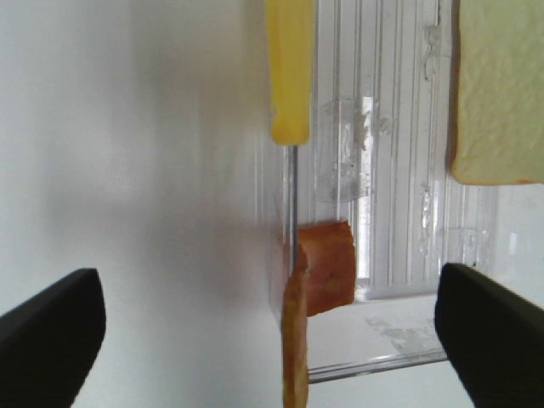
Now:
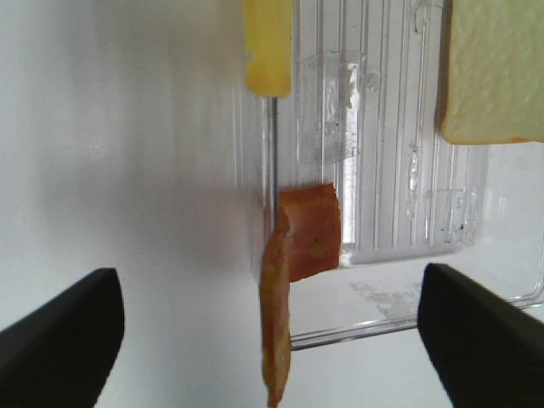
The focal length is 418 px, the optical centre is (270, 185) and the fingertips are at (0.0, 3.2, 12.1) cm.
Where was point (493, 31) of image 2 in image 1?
[498, 80]
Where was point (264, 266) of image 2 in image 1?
[285, 300]
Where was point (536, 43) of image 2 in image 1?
[538, 92]
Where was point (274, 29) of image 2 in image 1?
[296, 86]
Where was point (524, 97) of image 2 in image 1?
[530, 142]
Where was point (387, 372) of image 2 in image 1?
out of view
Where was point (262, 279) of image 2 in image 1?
[283, 313]
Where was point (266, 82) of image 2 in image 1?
[288, 133]
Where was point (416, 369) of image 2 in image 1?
[428, 404]
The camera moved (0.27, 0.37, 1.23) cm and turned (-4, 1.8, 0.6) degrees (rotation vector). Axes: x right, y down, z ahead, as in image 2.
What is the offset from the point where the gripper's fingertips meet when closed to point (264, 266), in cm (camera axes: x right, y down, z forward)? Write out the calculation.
Same point in image 1: (285, 300)
Lens distortion: small
Without the rotation = (285, 300) rotated by (4, -1.8, -0.6) degrees = (273, 269)
Parallax in x = 273 - 264 = 9 px, too small to triangulate
Estimated depth ≈ 10.6 cm
Right of the camera = (x - centre x) × depth / focal length = (264 - 270) × 10.6 / 418 = -0.2 cm
Down from the camera = (y - centre y) × depth / focal length = (266 - 185) × 10.6 / 418 = 2.1 cm
Offset = (right, down, depth) - fingertips = (-0.2, 2.1, 10.6) - (0.0, 3.2, 12.1) = (-0.2, -1.1, -1.5) cm
Would the fingertips close on that exact spot? maybe
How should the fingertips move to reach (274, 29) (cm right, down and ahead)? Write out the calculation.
Same point in image 1: (296, 86)
Lens distortion: small
Without the rotation = (296, 86) rotated by (4, -1.8, -0.6) degrees = (282, 55)
Parallax in y = 55 - 29 = 26 px
Pixels from centre = 55 - 185 = -130 px
Depth = (focal length × move down - pixels from centre × move ahead) / parallax = (418 × 0.37 - (-130) × 1.23) / 26 = (154.66 - (-159.9)) / 26 = 314.56 / 26 = 12.1 cm
Right of the camera = (x - centre x) × depth / focal length = (274 - 270) × 12.1 / 418 = 0.1 cm
Down from the camera = (y - centre y) × depth / focal length = (29 - 185) × 12.1 / 418 = -4.5 cm
Offset = (right, down, depth) - fingertips = (0.1, -4.5, 12.1) - (0.0, 3.2, 12.1) = (0.1, -7.7, 0.0) cm
Would the fingertips close on that exact spot? no
